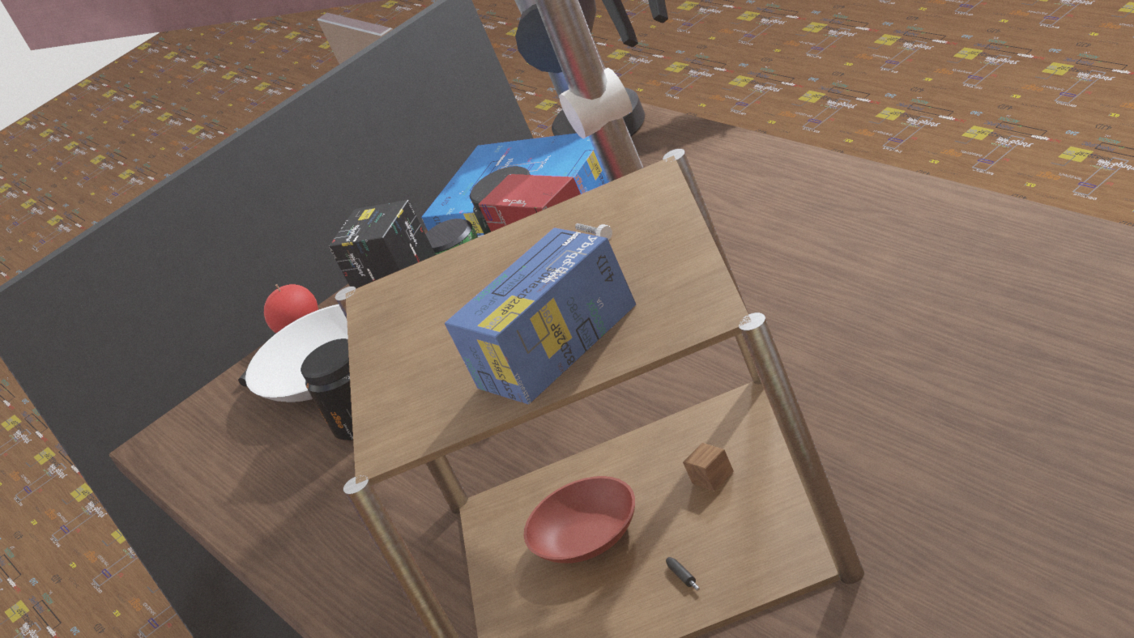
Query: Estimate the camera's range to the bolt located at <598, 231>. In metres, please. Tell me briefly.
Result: It's roughly 1.51 meters from the lens.
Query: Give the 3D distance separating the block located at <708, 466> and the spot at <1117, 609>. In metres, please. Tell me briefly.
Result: About 0.41 meters apart.
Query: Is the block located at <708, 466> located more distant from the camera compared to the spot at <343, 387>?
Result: No
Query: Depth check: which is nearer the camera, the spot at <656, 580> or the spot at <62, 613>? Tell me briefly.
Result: The spot at <656, 580>, it seems.
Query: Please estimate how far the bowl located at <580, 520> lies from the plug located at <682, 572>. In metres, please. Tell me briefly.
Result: Approximately 0.16 meters.
